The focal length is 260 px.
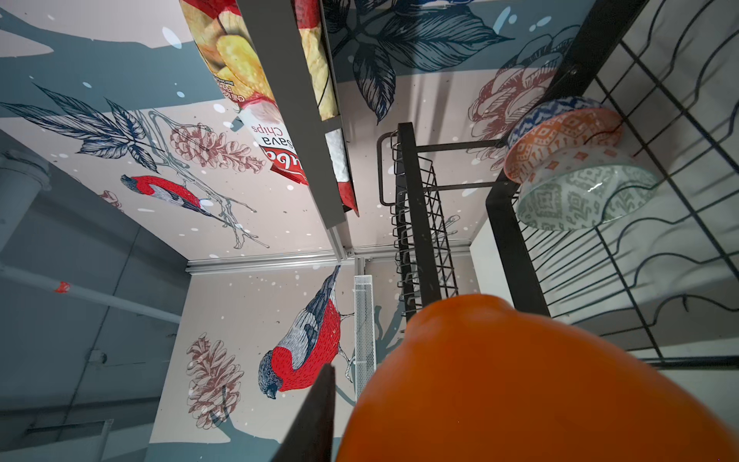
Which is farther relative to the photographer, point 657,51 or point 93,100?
point 93,100

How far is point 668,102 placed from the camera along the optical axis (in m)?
0.23

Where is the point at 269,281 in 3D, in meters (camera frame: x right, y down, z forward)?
(-0.329, 0.170, 0.867)

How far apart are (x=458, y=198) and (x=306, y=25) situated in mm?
553

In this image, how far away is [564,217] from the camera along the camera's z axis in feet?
1.07

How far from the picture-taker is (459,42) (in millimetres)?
366

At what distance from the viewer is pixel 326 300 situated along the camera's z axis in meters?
0.83

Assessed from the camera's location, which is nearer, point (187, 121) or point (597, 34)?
point (597, 34)

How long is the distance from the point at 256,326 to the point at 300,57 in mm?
782

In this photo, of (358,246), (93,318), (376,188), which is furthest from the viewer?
(93,318)

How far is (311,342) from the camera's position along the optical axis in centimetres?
77.8

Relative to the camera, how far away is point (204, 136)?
489 millimetres

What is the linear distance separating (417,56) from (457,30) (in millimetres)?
59

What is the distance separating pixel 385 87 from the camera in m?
0.42

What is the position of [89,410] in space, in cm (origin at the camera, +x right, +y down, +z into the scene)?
(-239.2, 147.6, 222.3)

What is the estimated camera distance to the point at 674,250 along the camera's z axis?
0.25 metres

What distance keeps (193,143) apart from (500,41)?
54.9 centimetres
